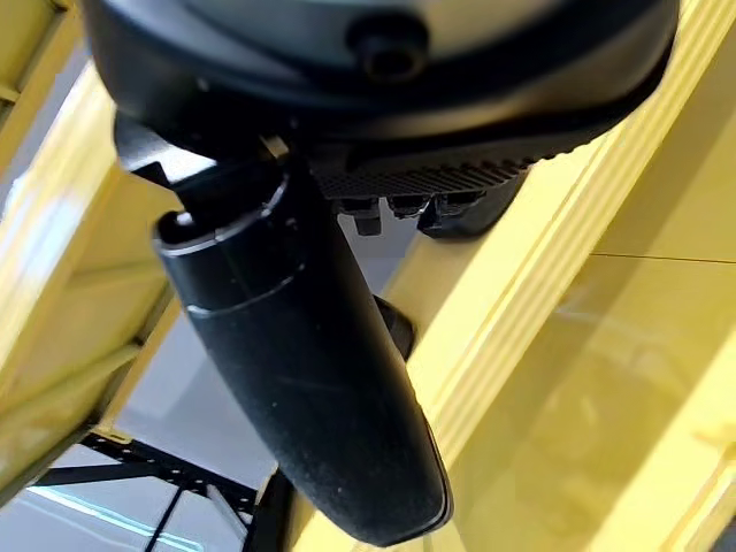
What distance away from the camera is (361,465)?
75 mm

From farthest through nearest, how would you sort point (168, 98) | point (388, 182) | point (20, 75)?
point (20, 75) > point (388, 182) > point (168, 98)

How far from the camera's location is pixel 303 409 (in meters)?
0.068

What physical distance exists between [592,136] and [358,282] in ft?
0.167

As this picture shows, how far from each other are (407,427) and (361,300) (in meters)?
0.031

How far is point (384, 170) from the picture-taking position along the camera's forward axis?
6.8 cm

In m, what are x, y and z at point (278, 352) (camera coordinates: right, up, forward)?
(-0.016, -0.012, 0.063)

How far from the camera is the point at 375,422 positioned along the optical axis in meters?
0.071

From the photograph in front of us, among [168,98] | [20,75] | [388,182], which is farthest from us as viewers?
[20,75]

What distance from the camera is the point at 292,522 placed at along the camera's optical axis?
0.513 meters

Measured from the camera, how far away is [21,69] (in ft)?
1.843

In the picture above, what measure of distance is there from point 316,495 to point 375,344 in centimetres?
3.9

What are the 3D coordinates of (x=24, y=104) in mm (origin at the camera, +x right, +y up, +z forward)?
(-582, 306, 586)

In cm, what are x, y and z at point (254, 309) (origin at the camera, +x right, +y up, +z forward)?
(-1.9, -0.4, 6.0)

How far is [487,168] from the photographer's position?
70 mm

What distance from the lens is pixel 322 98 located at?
0.164 feet

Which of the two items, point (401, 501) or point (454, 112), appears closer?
point (454, 112)

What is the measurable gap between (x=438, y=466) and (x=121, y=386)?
2.788 feet

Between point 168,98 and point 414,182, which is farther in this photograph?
point 414,182

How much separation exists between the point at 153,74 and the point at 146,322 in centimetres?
79.7

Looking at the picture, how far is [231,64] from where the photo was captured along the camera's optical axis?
4.5cm

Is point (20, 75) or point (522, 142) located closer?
point (522, 142)
